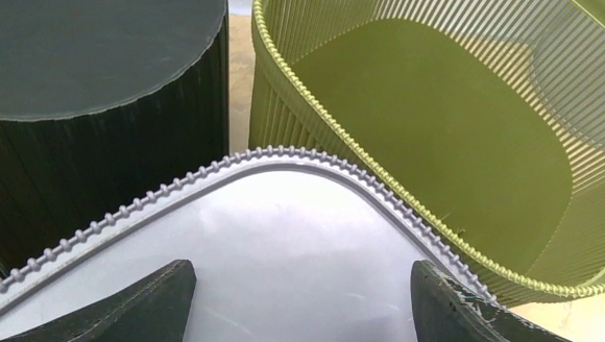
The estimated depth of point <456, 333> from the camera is 0.10 m.
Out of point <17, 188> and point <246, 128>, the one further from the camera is point <246, 128>.
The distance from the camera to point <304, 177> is 0.18 m.
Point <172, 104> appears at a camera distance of 0.23 m.
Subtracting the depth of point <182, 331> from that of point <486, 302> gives -0.03 m.
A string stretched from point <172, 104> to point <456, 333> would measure 0.18 m.
